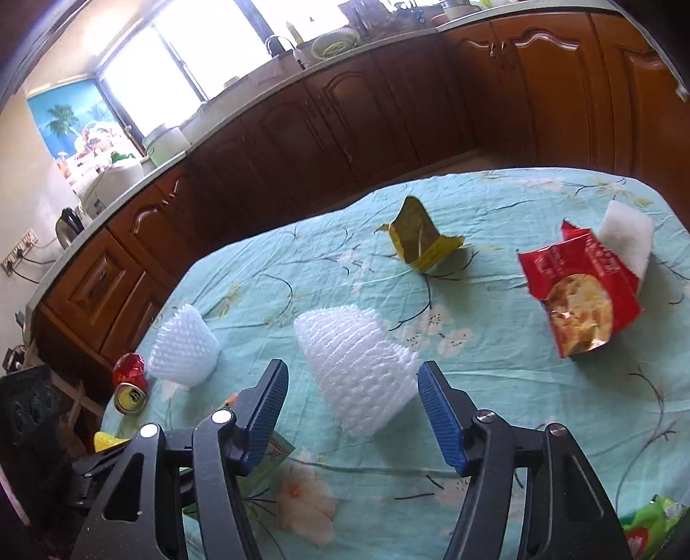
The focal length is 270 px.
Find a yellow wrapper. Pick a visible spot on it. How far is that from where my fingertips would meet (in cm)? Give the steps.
Where the fingertips would meet: at (352, 368), depth ≈ 12.9 cm
Yellow wrapper: at (420, 237), depth ≈ 18.3 cm
Forward = object depth − fingertip depth = 18.3 − 12.9 = 5.4 cm
Right of the fingertips ≈ 4.9 cm
Down from the fingertips ≈ -7.8 cm
Distance = √(forward² + right² + down²) = √(5.4² + 4.9² + (-7.8)²) = 10.7 cm
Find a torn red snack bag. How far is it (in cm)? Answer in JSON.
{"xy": [578, 288], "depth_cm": 10.8}
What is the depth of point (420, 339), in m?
0.177
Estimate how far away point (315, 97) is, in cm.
96.6
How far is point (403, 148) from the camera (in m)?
1.174
